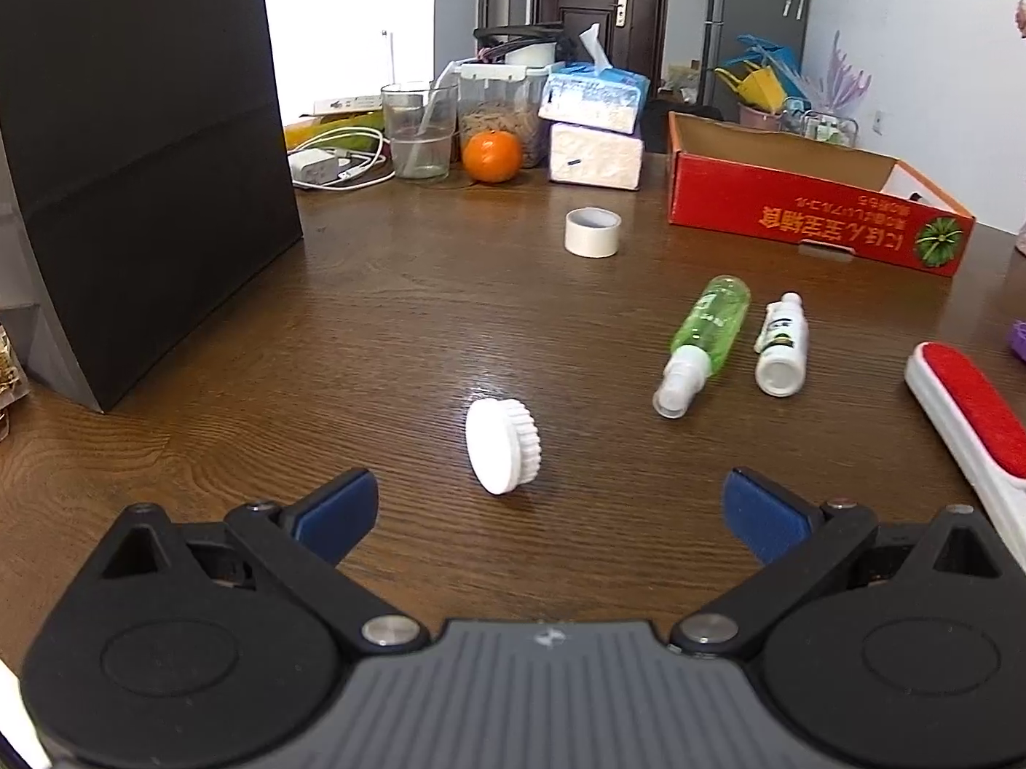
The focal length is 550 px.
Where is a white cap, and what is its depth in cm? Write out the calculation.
Location: (504, 448)
Endpoints: (489, 398), (516, 487)
Span in the image = √((516 − 489)² + (487 − 398)²) = 93 px
Physical span ≈ 3.8 cm
Depth = focal length × physical span ÷ span in the image = 550 × 3.8 ÷ 93 = 22.5 cm
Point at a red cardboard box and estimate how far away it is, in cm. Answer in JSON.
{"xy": [771, 186], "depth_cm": 45.4}
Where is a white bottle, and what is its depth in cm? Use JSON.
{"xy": [783, 340], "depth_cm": 29.4}
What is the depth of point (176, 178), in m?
0.285
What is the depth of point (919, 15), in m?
1.268
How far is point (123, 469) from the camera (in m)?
0.214
